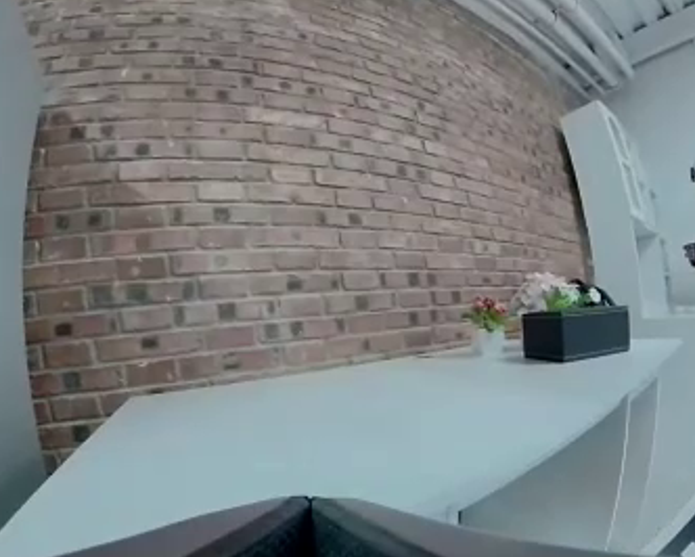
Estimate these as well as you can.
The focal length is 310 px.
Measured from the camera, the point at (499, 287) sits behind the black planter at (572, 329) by 66 cm.
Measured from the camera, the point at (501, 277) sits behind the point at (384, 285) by 29 cm.
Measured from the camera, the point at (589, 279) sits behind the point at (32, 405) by 128 cm.
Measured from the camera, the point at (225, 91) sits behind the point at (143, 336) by 21 cm.
